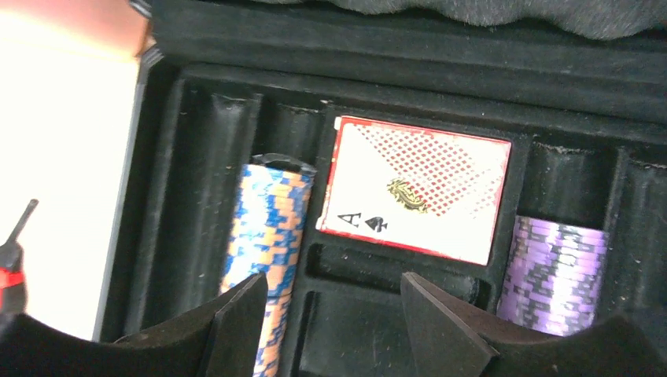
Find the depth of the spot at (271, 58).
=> 17.0 cm
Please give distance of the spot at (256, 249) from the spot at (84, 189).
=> 16.7 cm
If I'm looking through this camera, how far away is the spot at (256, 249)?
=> 17.8 cm
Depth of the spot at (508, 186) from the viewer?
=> 17.6 cm
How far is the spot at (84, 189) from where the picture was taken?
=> 25.1 cm
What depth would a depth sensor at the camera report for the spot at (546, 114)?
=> 15.9 cm
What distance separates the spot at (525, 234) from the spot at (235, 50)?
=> 17.0 cm
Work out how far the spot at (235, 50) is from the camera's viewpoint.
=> 17.0 cm
